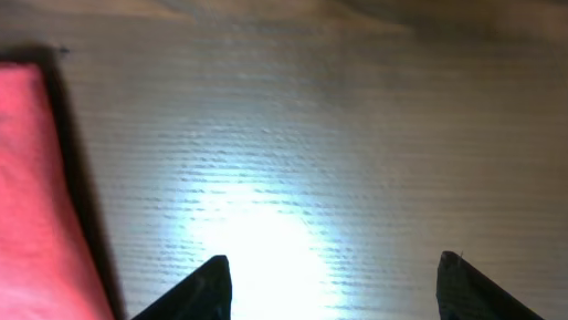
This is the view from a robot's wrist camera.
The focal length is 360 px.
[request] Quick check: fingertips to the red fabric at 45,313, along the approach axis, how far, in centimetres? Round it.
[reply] Still 7 cm.
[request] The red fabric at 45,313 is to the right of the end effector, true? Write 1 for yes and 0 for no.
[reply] 0
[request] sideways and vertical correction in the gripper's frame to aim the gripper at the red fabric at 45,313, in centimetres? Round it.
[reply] You'd move 16 cm to the left and 9 cm down.
